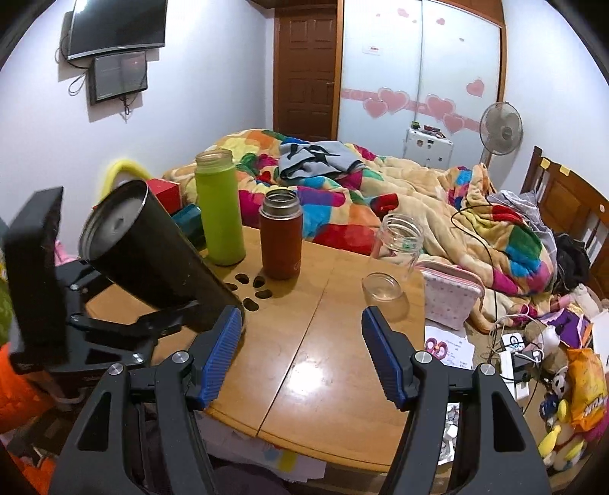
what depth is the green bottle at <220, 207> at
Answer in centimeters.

It's about 31.8 cm away.

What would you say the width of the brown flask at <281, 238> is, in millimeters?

Something like 58 mm.

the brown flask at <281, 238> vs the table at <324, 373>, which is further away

The brown flask is the farther one.

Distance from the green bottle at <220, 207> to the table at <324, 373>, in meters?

Roughly 0.258 m.

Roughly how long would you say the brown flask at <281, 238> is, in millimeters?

Approximately 137 mm.

